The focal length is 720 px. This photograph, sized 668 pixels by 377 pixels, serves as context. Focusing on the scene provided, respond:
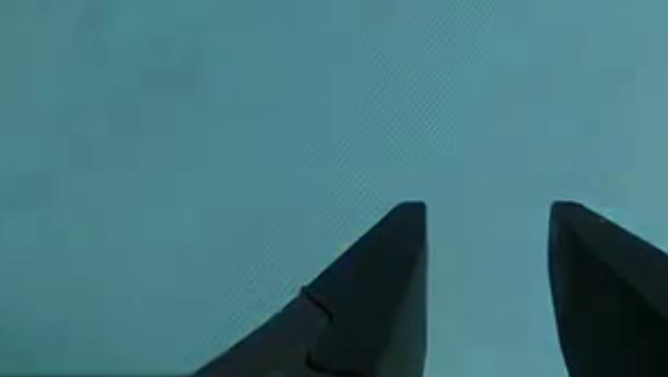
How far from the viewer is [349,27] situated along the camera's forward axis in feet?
0.522

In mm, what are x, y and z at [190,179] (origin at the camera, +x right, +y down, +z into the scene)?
(-30, -2, 161)

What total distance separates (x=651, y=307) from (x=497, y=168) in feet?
0.348

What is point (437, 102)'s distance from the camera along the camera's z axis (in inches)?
6.58

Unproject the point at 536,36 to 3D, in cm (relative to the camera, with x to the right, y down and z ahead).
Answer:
(5.0, -3.7, 16.9)

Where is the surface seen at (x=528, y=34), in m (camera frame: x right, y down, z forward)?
(0.048, -0.038, 0.168)

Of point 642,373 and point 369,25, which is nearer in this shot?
point 642,373

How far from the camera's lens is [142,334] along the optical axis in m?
0.166

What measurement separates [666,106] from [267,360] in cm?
15.6

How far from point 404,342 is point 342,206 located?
9.1 centimetres

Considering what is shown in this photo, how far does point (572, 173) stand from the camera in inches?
7.02

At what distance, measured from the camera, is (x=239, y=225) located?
0.165 metres

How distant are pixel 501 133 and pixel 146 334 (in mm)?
93

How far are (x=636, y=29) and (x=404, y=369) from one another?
133 mm

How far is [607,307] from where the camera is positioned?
3.15 inches

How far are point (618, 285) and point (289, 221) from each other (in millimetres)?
99

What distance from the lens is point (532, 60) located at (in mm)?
170

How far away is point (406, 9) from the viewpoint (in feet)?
0.527

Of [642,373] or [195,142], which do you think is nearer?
[642,373]

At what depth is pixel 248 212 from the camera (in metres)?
0.165

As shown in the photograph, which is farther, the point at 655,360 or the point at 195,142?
the point at 195,142
